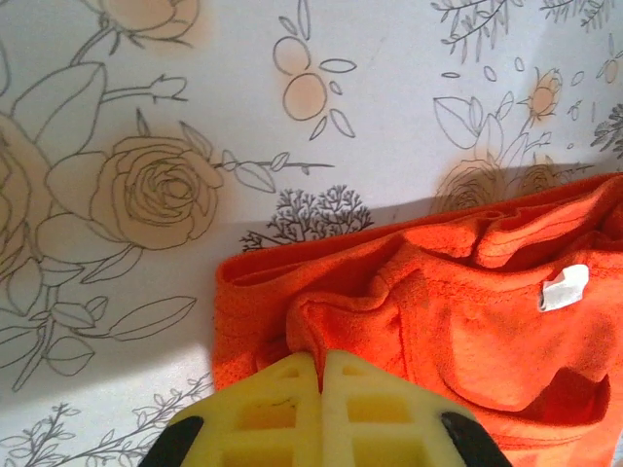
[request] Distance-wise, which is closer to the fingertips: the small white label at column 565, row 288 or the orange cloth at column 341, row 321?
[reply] the orange cloth
